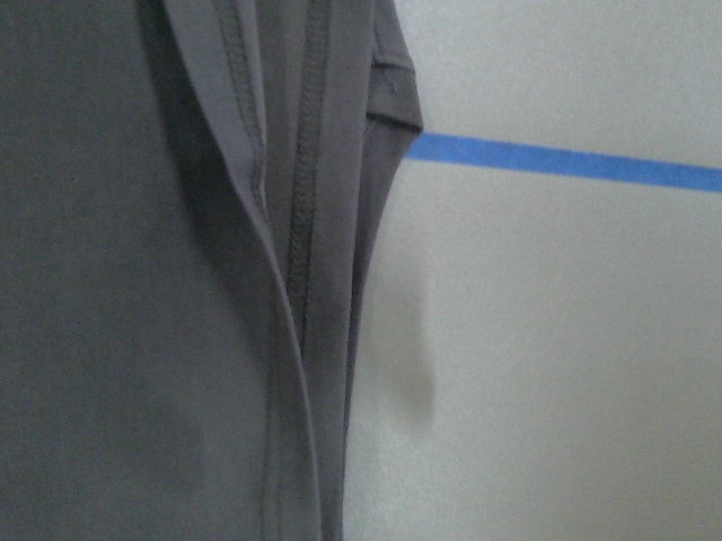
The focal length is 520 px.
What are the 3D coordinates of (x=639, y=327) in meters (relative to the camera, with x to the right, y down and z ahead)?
(0.114, 0.024, 0.215)

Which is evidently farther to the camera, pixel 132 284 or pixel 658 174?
pixel 658 174

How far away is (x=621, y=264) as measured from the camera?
211 millimetres

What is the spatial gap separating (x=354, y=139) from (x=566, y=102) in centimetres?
8.9

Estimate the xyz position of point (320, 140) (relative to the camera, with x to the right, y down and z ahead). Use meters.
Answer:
(-0.013, -0.041, 0.168)

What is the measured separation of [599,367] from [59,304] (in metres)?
0.195

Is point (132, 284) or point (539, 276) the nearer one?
point (132, 284)

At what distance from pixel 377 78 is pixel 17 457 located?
6.30 inches

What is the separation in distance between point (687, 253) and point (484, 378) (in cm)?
10.7

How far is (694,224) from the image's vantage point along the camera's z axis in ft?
0.725

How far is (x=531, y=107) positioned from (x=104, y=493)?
195 mm

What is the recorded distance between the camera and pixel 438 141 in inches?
7.31

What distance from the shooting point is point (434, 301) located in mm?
188

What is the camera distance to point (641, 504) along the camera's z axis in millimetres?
220

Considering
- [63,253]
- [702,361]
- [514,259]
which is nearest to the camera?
[63,253]

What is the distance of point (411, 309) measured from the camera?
186 mm

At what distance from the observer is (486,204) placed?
0.192 metres

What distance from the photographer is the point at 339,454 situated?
0.175 meters

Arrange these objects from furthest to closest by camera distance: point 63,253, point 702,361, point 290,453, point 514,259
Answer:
point 702,361, point 514,259, point 290,453, point 63,253

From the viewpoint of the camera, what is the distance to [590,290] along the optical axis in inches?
8.17

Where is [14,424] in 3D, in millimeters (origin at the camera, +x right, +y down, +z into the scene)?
(-100, 45, 149)

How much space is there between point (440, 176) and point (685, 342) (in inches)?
5.23
